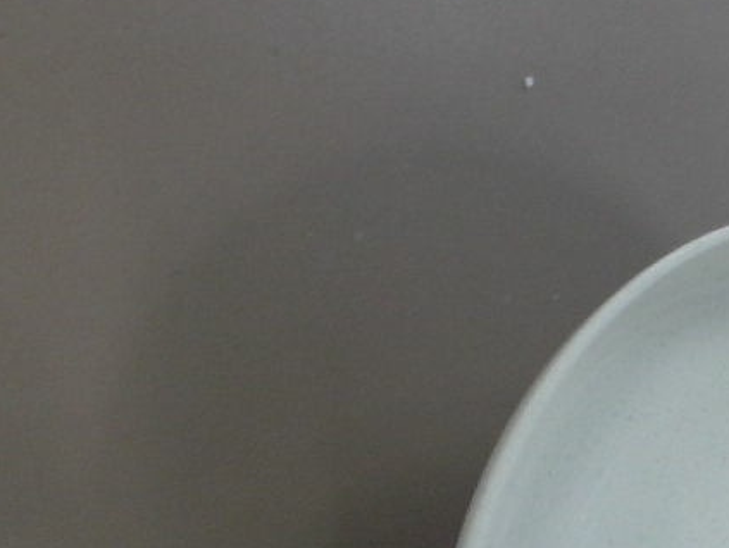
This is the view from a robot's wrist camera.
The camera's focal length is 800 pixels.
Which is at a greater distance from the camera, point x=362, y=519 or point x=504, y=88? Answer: point x=504, y=88
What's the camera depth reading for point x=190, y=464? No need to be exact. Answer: approx. 8 inches
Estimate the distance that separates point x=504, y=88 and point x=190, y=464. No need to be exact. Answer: approx. 5 inches
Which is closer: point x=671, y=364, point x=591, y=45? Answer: point x=671, y=364
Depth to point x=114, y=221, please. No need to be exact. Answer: approx. 8 inches
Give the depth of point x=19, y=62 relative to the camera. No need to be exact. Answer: approx. 8 inches
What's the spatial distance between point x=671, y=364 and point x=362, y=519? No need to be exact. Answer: approx. 3 inches
